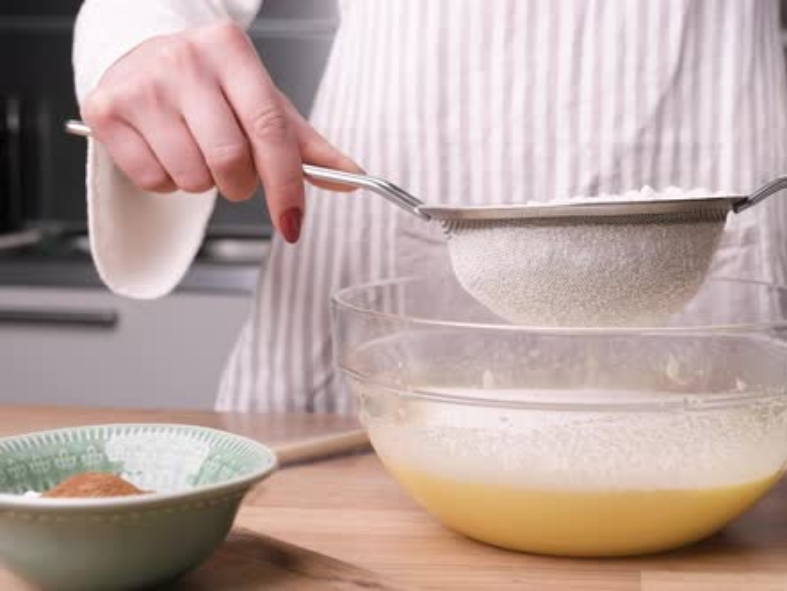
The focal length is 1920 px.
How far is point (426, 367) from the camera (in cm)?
86.8
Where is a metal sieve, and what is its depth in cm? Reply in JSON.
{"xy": [574, 250], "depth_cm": 83.3}
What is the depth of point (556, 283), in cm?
84.6
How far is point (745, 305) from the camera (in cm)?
94.4
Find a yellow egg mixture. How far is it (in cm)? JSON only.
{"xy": [579, 513], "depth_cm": 78.8}
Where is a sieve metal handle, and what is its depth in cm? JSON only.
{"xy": [326, 177], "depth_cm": 86.9}
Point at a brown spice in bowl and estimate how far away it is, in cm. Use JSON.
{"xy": [93, 486], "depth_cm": 74.0}
